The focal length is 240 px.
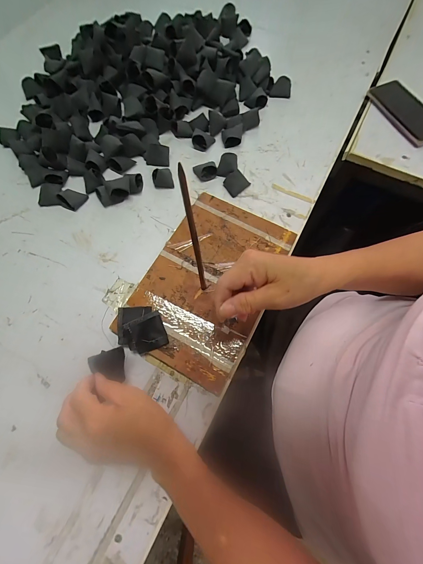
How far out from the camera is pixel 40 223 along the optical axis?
1.361ft

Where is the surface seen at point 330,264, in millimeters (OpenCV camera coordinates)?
(113, -17, 240)

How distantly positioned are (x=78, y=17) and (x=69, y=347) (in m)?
1.082

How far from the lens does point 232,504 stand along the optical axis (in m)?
0.233

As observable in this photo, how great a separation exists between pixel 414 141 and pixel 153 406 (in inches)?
24.60

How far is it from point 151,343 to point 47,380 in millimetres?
155

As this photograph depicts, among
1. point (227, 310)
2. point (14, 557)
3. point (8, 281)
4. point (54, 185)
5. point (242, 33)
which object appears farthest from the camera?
point (242, 33)

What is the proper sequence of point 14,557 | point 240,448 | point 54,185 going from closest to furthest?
point 14,557 < point 54,185 < point 240,448

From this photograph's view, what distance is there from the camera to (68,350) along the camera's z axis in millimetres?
345

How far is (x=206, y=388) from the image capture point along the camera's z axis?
32.6 cm

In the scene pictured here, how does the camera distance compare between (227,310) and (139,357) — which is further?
(139,357)

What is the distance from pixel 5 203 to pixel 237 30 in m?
0.613

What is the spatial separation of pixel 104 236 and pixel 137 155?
182 mm

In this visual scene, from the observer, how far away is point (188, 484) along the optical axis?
0.222m

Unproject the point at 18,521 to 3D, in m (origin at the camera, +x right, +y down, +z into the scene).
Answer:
(-0.228, 0.281, 0.280)

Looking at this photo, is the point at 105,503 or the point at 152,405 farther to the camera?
the point at 105,503

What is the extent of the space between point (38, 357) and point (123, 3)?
1.014 metres

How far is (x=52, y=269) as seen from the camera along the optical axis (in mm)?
387

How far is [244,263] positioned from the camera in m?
0.227

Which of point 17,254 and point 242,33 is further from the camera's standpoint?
point 242,33

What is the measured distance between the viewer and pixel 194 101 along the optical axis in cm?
49.6

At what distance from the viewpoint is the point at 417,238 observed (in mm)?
296

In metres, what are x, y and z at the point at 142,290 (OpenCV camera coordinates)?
(-0.105, 0.012, 0.365)
